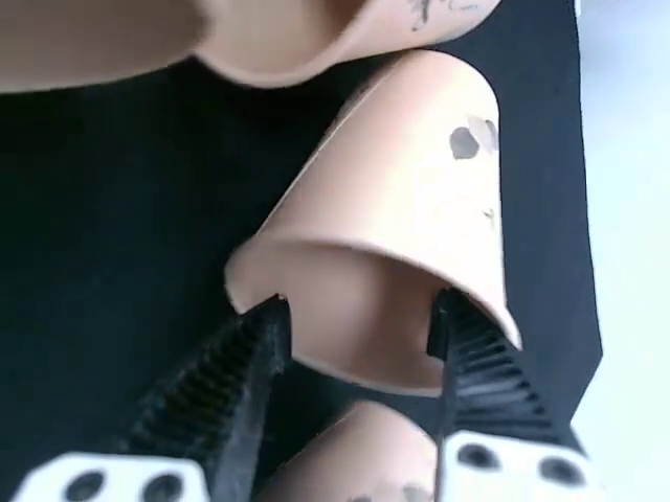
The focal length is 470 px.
the point at column 134, row 151/the point at column 622, row 453 farther from lens = the point at column 622, row 453
the point at column 650, row 421/the point at column 170, row 464 farther from lens = the point at column 650, row 421
the point at column 267, row 187/the point at column 517, row 184 farther from lens = the point at column 517, row 184
the point at column 399, row 400 depth estimate = 231 mm
straight-line distance the point at column 399, row 400 to the point at column 134, row 151 = 168 mm
